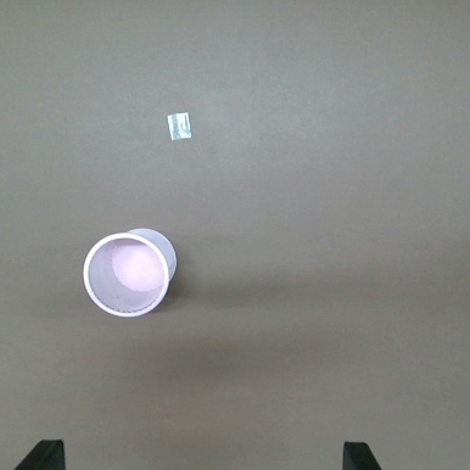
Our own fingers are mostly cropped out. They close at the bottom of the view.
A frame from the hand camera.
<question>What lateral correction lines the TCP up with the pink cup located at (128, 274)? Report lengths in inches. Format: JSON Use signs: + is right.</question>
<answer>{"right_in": -4.8}</answer>
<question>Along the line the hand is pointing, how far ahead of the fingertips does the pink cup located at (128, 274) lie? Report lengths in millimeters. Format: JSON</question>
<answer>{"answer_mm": 426}</answer>
